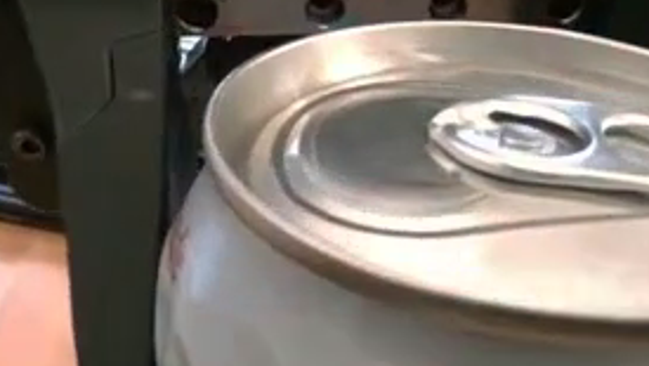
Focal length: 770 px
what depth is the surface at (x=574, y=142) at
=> about 7.5 cm
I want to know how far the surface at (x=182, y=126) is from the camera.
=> about 9.9 cm
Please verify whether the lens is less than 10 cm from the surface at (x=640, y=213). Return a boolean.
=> true
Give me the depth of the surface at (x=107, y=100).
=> about 9.3 cm
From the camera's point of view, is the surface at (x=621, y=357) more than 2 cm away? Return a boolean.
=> true
